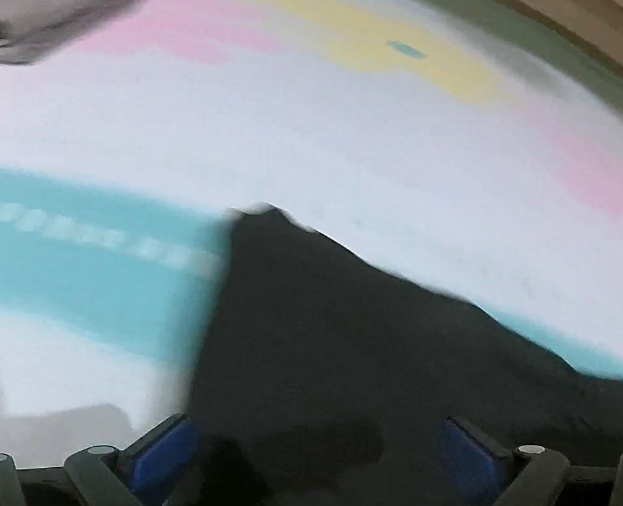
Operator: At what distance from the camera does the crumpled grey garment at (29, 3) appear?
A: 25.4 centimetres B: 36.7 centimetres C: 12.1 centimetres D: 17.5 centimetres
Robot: B
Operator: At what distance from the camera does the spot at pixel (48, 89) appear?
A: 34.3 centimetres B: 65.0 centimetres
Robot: A
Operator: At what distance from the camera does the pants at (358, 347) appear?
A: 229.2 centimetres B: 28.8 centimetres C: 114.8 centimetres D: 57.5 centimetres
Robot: B
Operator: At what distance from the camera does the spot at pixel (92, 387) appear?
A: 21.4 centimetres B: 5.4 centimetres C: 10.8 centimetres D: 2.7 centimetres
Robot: A
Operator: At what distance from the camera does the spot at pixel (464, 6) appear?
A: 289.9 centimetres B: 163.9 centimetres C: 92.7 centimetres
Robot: C
